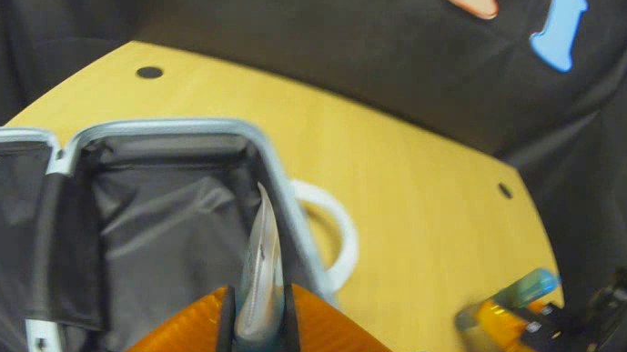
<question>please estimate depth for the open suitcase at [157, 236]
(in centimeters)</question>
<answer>25.2 centimeters.</answer>
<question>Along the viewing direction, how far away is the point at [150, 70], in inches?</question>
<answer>18.6 inches.</answer>
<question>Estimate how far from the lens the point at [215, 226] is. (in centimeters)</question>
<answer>28.3 centimeters.</answer>
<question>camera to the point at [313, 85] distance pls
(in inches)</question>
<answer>23.9 inches.</answer>
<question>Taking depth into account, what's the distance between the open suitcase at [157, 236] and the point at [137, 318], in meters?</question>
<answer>0.098 meters.</answer>
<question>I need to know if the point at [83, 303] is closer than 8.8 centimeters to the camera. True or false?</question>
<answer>False.</answer>
